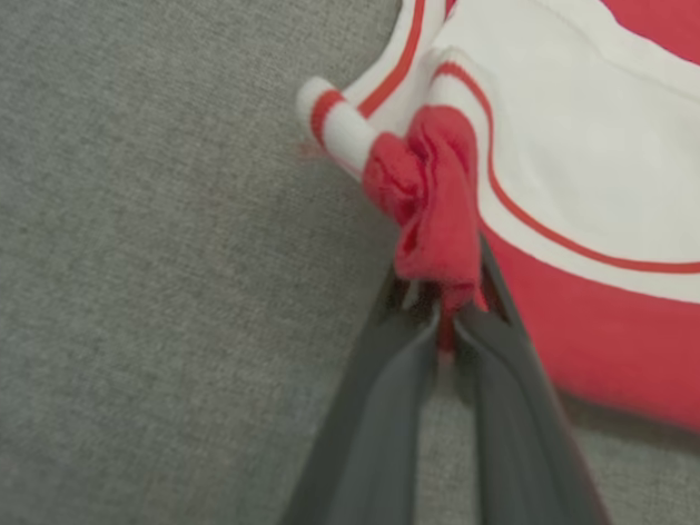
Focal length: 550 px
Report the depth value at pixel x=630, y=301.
Close to 0.134 m.
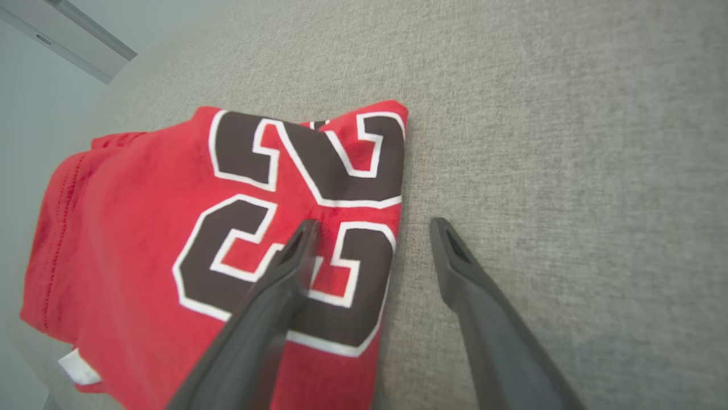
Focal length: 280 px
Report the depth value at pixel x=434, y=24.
Close to 0.135 m.
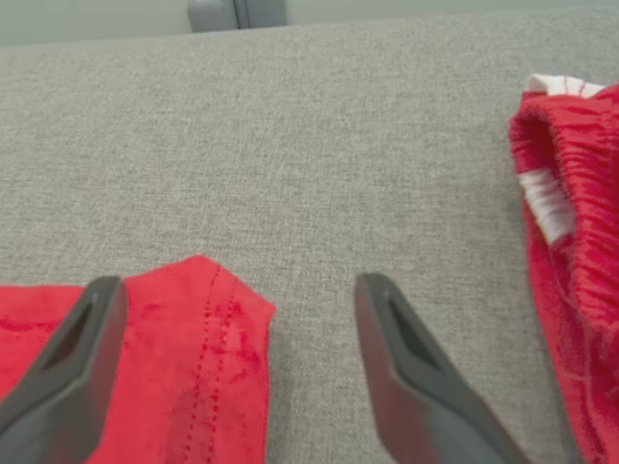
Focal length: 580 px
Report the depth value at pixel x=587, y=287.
Close to 0.121 m.
